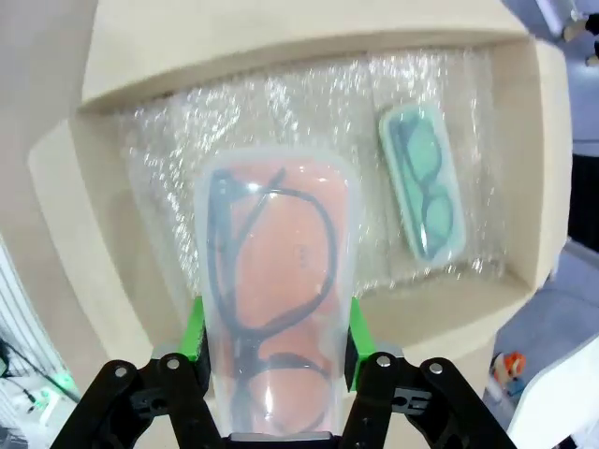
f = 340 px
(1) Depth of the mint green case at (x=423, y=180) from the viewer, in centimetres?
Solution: About 30.0 centimetres.
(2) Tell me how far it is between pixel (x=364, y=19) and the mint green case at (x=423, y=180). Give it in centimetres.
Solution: approx 16.0 centimetres
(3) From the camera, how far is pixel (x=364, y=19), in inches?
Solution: Looks like 7.6 inches.
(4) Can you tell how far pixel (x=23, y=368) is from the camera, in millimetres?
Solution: 475 millimetres.
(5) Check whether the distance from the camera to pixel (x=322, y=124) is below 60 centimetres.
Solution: yes
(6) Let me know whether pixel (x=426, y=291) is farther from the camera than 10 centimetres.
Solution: yes
